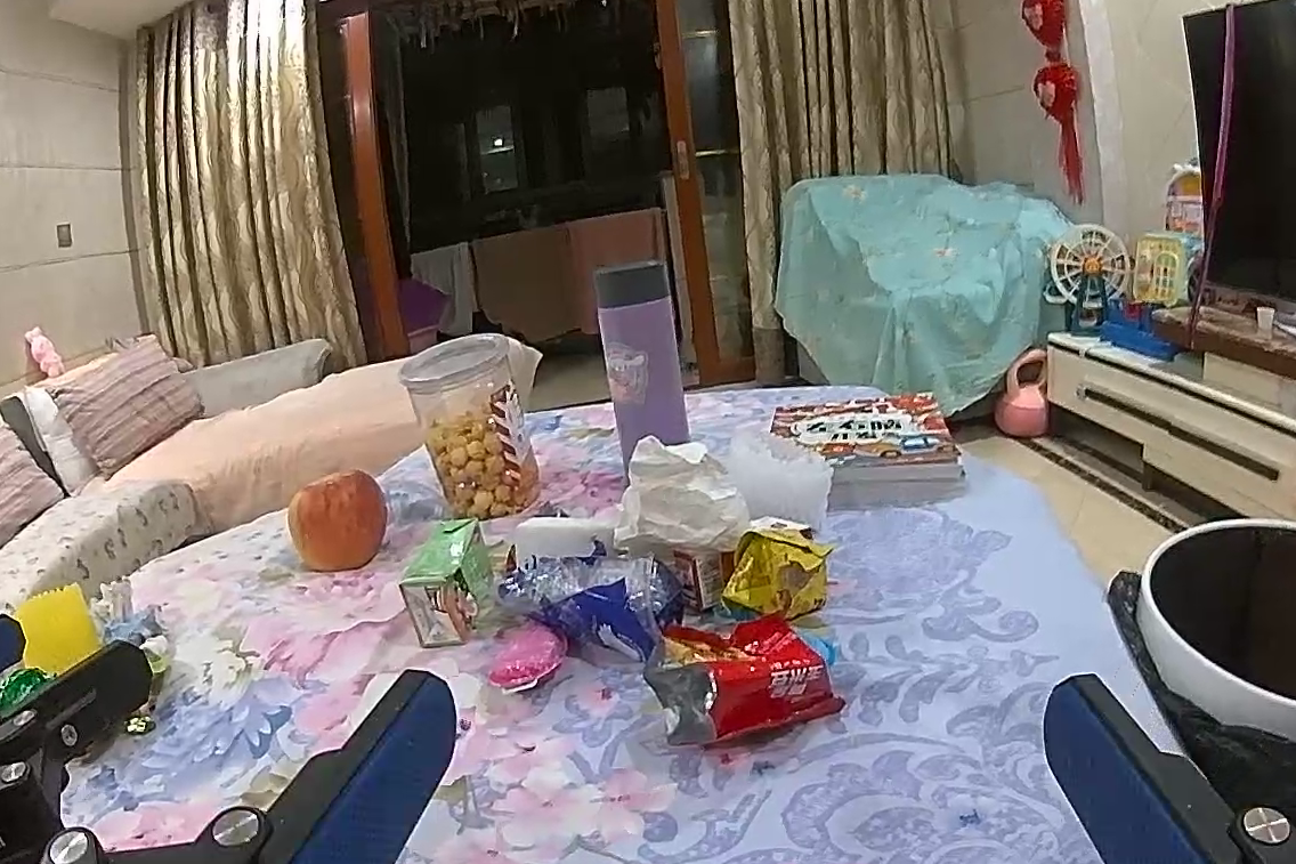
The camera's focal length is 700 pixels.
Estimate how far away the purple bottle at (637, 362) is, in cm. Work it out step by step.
Actual size: about 6.1 cm
Edge pixels: (607, 367), (679, 357)
Apparent size = sqrt((679 - 607)^2 + (367 - 357)^2) = 73 px
Depth = focal length * actual size / apparent size = 700 * 6.1 / 73 = 58.5 cm
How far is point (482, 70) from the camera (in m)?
3.071
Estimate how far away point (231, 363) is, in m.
2.249
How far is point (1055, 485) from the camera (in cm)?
168.2
